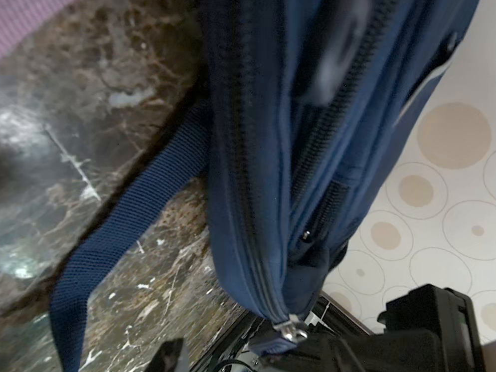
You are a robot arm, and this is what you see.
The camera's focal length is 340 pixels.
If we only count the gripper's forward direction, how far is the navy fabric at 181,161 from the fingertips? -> 52 mm.
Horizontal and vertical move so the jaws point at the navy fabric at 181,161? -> Left 27 mm; up 32 mm.
